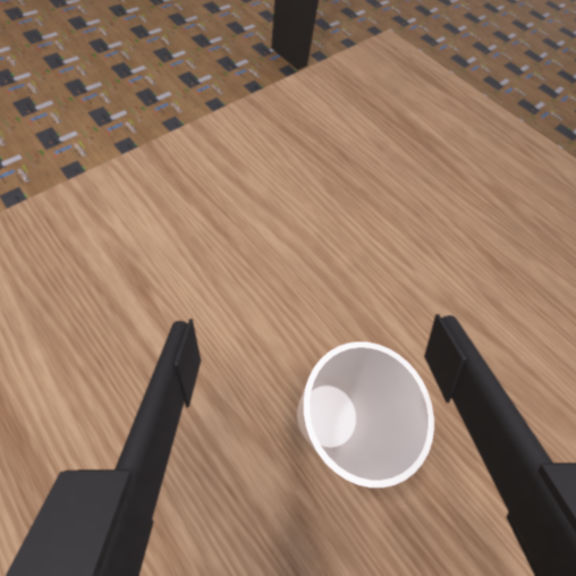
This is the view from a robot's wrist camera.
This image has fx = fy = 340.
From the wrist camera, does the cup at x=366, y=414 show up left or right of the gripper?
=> right
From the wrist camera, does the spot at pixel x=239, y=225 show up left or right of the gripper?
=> left
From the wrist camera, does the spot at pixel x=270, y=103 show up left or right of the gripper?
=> left
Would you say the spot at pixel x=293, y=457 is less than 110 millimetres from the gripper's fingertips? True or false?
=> false
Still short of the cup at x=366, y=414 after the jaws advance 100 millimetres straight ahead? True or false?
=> false
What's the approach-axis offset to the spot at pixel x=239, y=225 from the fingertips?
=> 24.3 centimetres
